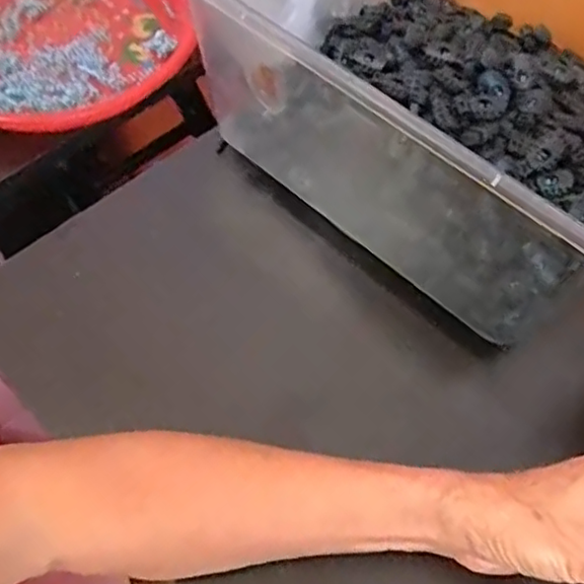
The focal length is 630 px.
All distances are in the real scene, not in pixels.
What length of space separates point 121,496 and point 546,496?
195mm

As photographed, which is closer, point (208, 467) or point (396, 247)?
point (208, 467)

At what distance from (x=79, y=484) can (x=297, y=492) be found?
0.325 feet

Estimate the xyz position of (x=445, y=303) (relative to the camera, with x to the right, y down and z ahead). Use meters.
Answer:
(0.095, 0.007, 0.399)

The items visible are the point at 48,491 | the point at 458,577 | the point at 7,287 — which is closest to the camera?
the point at 48,491

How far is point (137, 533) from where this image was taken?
280mm

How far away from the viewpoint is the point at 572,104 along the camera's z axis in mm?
421

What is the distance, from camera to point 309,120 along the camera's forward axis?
0.44m

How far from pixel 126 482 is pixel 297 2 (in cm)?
36.9

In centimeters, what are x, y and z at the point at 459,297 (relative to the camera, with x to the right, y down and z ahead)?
(10.1, 0.3, 38.6)

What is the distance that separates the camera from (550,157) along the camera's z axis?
0.38 metres

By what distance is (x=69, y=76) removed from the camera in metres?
0.50

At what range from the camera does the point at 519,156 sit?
38.0cm

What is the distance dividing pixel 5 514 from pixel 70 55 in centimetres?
38.3

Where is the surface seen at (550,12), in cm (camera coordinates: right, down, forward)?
(21.2, -23.0, 53.3)

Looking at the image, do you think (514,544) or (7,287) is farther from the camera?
(7,287)

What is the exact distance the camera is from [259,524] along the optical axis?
0.951ft

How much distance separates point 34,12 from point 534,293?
0.47 m

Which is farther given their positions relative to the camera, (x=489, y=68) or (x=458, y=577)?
(x=489, y=68)

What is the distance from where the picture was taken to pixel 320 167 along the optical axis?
41.9 centimetres

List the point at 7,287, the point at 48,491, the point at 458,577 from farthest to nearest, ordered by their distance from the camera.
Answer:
the point at 7,287 → the point at 458,577 → the point at 48,491

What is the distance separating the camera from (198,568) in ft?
1.00

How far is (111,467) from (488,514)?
0.17m
